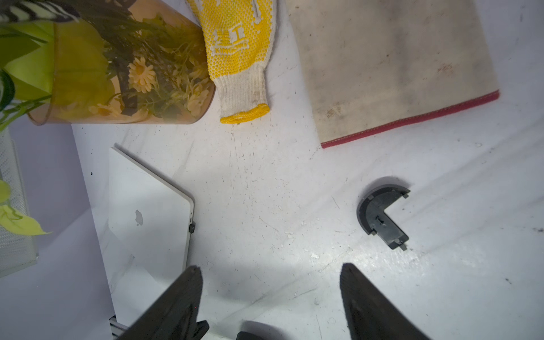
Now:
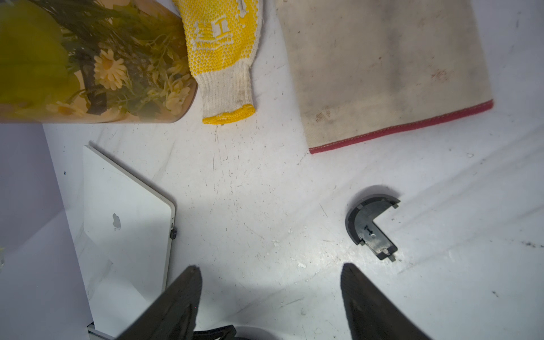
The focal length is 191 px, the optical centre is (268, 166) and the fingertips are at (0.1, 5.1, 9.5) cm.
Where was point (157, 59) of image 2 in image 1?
[180, 65]
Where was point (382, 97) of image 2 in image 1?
[390, 92]
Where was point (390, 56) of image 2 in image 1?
[397, 53]
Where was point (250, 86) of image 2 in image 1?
[264, 86]
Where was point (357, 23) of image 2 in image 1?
[365, 24]
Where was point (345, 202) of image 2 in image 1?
[356, 194]
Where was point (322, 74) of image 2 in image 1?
[332, 73]
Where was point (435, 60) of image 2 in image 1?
[441, 55]
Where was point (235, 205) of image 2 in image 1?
[250, 200]
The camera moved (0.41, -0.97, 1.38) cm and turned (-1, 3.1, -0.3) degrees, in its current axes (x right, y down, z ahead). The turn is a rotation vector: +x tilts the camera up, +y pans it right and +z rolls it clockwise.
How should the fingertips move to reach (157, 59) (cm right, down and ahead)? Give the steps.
In image 1: (180, 65)
Lens distortion: small
With the camera's turn undone = (180, 65) rotated by (1, -3.1, 0.3) degrees = (167, 57)
Parallax in x = 167 - 157 = 10 px
Pixels from centre = 167 - 268 = -101 px
Depth = (focal length * move right - pixels from centre * move ahead) / parallax = (191 * 0.41 - (-101) * 1.38) / 10 = (78.31 - (-139.38)) / 10 = 217.69 / 10 = 21.8 cm
Right of the camera ≈ -12.8 cm
Down from the camera ≈ -11.4 cm
Offset = (right, down, depth) - fingertips = (-12.8, -11.4, 21.8) - (0.1, 5.1, 9.5) = (-12.9, -16.5, 12.3) cm
Is that point where the fingertips would close? no
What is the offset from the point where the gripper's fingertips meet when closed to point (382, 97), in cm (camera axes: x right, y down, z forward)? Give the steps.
In image 1: (390, 92)
Lens distortion: small
With the camera's turn undone = (390, 92) rotated by (1, -3.1, 0.3) degrees = (377, 91)
Parallax in y = 91 - 97 = -6 px, too small to triangulate
Depth by eye ≈ 15.6 cm
Right of the camera ≈ 9.4 cm
Down from the camera ≈ -5.2 cm
Offset = (right, down, depth) - fingertips = (9.4, -5.2, 15.6) - (0.1, 5.1, 9.5) = (9.3, -10.3, 6.1) cm
Is that point where the fingertips would close? no
